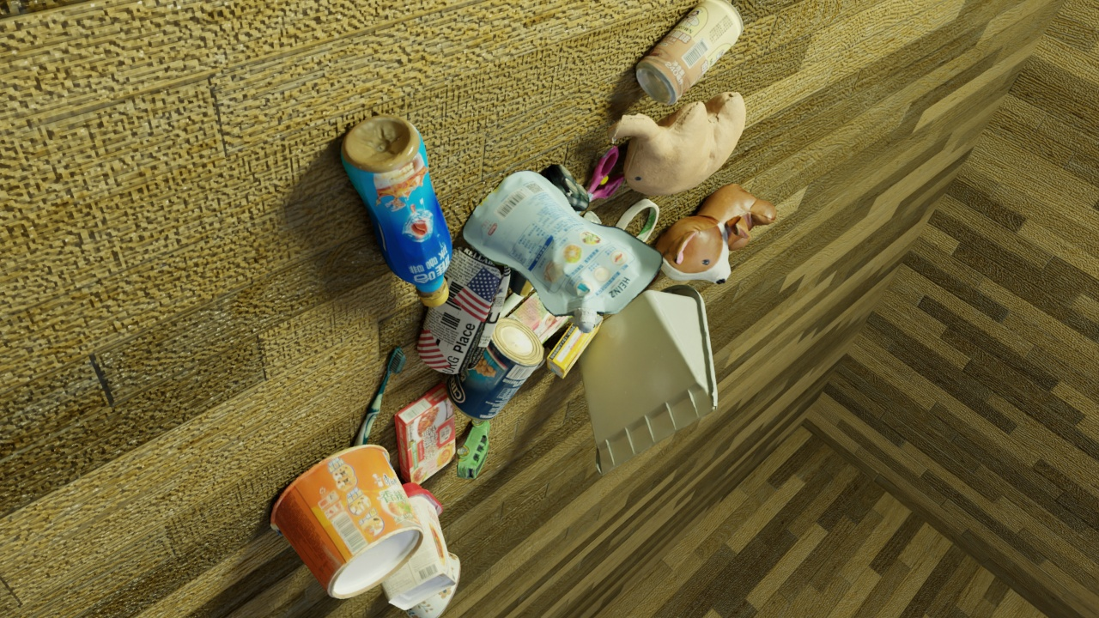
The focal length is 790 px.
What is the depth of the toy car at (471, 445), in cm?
108.7
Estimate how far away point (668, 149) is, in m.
0.890
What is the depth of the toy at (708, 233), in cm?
117.6
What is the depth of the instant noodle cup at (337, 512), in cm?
89.1
